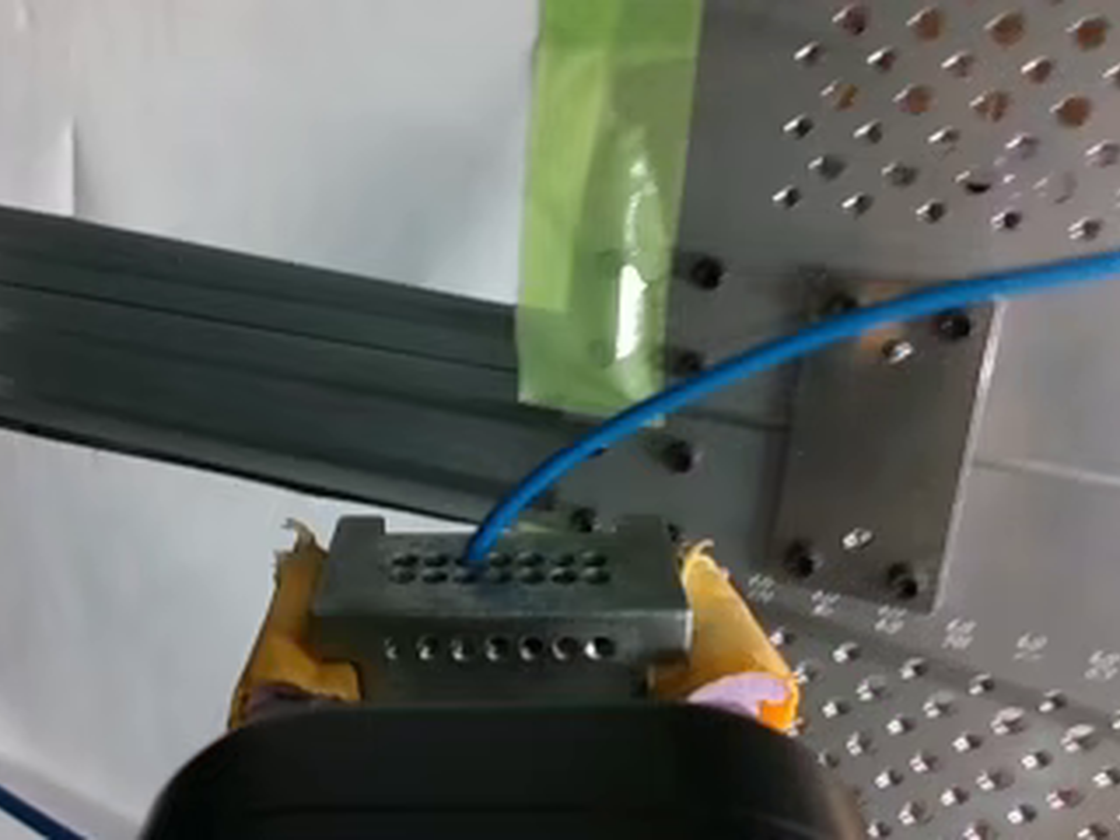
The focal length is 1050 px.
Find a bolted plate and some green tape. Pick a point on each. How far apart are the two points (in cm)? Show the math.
Bolted plate: at (890, 456), depth ~ 31.6 cm
Green tape: at (600, 211), depth ~ 33.2 cm
Gap in the image plane ~ 11.5 cm
Depth gap = 33.2 - 31.6 = 1.6 cm
Total distance = sqrt(gap in the image plane**2 + depth gap**2) = sqrt(11.5**2 + 1.6**2) = 11.6 cm
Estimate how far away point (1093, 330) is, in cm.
29.3
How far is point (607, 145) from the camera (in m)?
0.328
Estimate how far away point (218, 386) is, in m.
0.412
